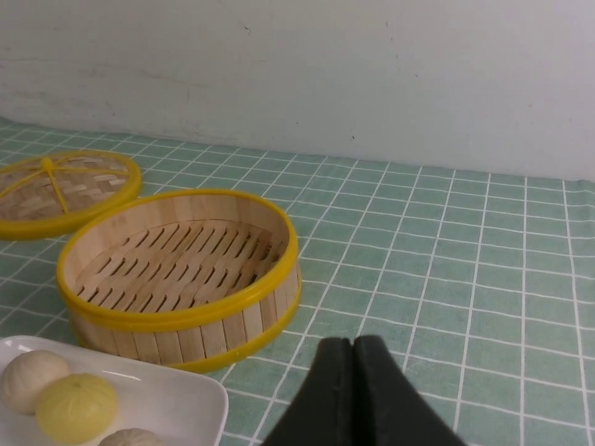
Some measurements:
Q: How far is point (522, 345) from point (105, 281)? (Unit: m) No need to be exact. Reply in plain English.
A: 0.41 m or so.
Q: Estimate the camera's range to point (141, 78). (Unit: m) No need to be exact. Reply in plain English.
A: The depth is 0.94 m.
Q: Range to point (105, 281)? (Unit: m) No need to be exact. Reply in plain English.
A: About 0.57 m from the camera.
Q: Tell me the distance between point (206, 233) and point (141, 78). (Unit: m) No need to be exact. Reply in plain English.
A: About 0.41 m, straight-line.
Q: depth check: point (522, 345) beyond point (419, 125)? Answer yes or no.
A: No
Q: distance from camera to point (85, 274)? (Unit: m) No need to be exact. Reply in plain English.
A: The depth is 0.57 m.
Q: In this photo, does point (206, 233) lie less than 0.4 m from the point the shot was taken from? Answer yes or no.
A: No
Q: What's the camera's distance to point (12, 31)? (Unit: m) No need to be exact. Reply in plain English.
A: 0.96 m.
